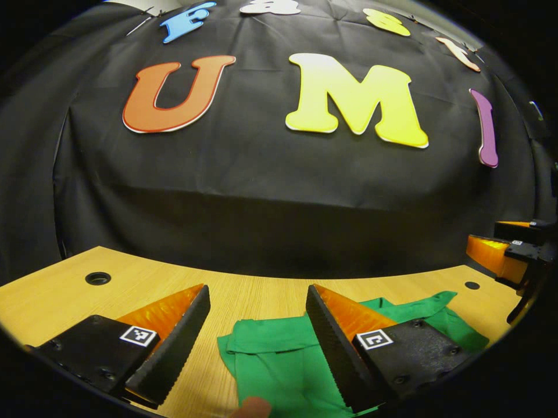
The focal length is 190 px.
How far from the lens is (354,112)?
0.329 metres

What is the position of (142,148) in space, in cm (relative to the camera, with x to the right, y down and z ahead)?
(-28.7, -14.9, 30.0)

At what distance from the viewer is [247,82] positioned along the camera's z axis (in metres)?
0.311

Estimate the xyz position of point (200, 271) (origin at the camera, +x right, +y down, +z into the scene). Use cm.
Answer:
(-14.8, 13.7, 31.4)

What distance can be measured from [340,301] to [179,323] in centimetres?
10.7

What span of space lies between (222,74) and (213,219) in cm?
37.7

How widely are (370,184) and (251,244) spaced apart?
0.276m

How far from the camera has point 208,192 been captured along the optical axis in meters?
0.327

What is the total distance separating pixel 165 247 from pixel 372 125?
544mm

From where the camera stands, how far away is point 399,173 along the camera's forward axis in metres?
0.358

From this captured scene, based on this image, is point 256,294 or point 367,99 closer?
point 256,294

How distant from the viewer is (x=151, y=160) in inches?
12.04

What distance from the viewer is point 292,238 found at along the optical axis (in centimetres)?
35.4

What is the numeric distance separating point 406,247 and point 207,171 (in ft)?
1.652

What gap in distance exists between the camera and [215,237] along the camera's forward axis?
34.1 cm

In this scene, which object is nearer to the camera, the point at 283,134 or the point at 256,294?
the point at 256,294

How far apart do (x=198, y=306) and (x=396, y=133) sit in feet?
1.622

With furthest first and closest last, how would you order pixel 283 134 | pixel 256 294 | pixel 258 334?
pixel 283 134
pixel 256 294
pixel 258 334

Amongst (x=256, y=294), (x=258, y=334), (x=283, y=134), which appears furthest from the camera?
(x=283, y=134)

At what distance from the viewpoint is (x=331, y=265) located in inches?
14.45

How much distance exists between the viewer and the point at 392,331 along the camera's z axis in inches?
2.42

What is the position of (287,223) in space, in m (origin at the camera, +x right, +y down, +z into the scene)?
(0.016, 0.030, 0.349)

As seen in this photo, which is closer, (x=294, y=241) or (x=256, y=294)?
(x=256, y=294)
